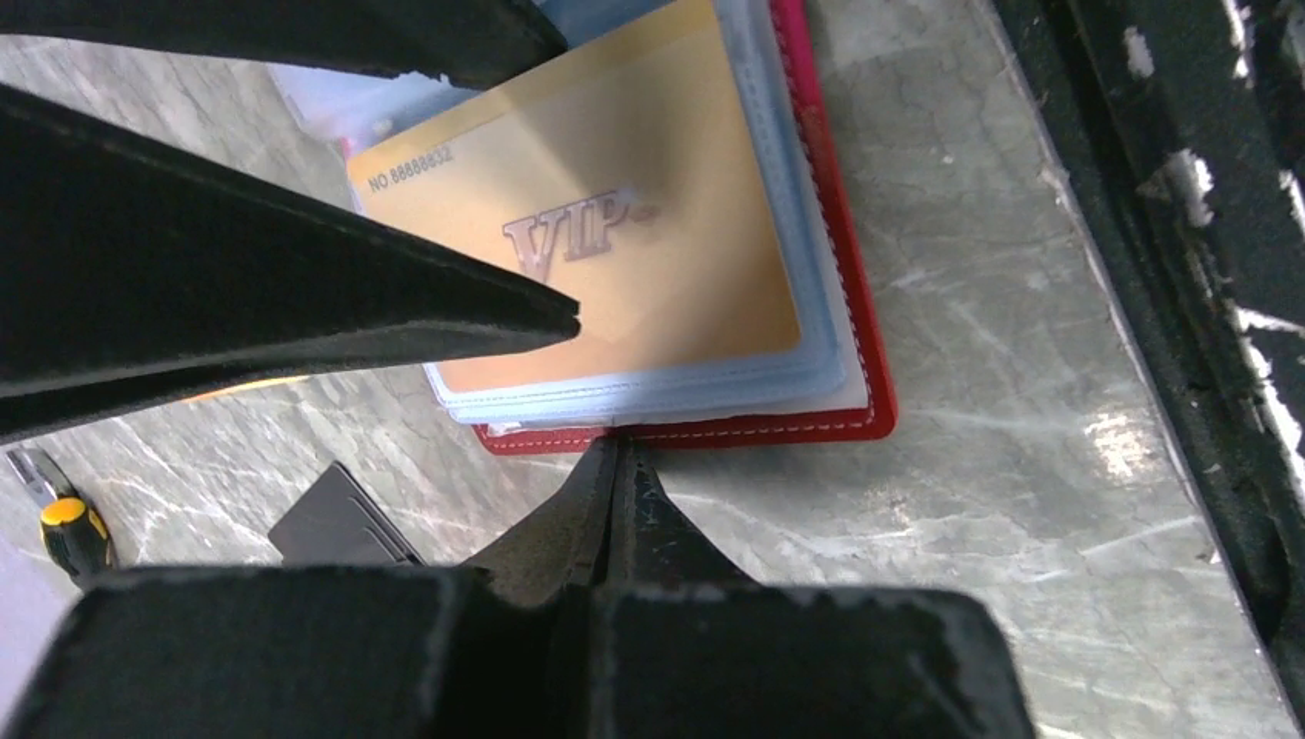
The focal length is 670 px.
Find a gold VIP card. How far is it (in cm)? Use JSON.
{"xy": [582, 177], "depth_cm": 11.3}
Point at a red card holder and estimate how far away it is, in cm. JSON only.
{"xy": [857, 424], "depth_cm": 12.1}
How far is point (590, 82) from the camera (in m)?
0.105
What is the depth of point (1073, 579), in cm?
11.7
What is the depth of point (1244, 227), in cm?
8.3
